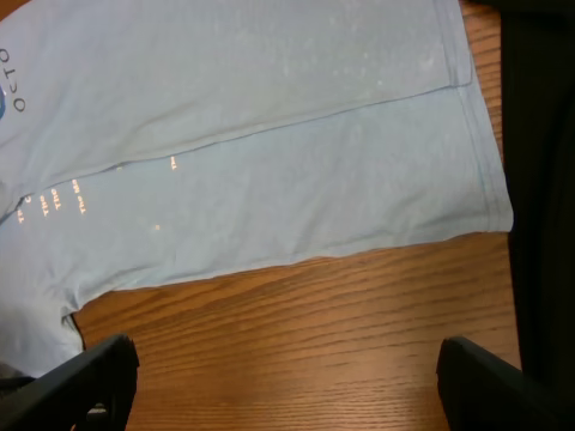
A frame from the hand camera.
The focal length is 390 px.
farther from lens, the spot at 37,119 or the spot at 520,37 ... The spot at 37,119
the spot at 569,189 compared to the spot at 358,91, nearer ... The spot at 569,189
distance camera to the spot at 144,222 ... 15.0 inches
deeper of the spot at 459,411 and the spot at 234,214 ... The spot at 234,214
